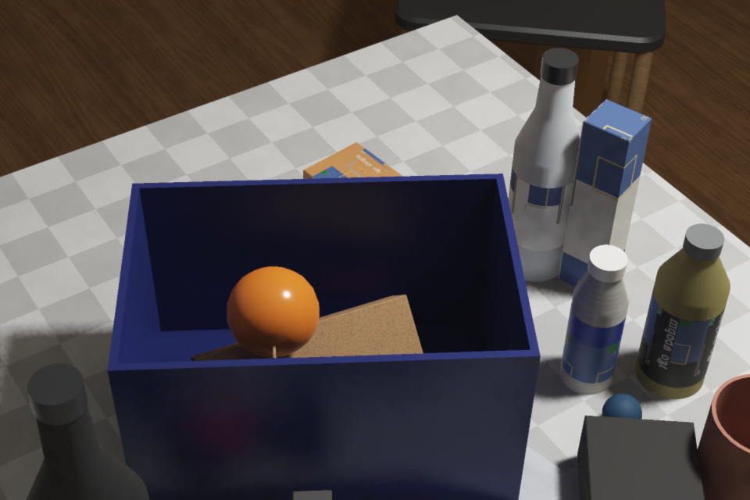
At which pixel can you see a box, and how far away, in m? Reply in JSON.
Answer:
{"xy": [603, 185], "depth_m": 1.077}

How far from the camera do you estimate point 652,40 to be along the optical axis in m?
1.99

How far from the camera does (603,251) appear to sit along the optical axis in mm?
1001

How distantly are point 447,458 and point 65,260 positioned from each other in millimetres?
448

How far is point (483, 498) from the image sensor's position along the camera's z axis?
3.239 feet

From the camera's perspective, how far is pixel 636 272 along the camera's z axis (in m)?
1.19

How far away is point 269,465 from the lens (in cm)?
94.2

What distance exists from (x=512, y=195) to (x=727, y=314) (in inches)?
8.94

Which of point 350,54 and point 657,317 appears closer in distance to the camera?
point 657,317

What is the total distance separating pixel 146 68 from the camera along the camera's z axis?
270.4 cm

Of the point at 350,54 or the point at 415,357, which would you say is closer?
the point at 415,357

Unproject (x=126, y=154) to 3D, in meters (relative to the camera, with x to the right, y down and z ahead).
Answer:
(-0.259, -0.100, 1.306)

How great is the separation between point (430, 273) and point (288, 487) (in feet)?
0.77

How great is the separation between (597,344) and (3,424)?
49.7 centimetres

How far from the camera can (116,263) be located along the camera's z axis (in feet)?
3.89

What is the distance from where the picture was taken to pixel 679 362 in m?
1.04

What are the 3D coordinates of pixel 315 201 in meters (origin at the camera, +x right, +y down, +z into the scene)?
(-0.049, -0.040, 1.022)

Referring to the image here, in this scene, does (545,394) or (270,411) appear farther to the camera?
(545,394)
